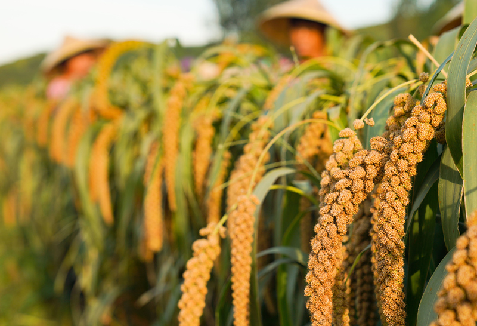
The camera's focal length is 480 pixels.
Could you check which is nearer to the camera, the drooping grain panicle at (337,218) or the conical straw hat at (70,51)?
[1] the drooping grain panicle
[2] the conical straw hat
1
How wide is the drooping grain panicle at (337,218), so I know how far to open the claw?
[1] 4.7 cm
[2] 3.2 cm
2
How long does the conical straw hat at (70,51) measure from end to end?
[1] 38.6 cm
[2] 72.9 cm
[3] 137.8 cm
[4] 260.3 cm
1
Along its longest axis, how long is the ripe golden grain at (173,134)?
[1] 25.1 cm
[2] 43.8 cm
1
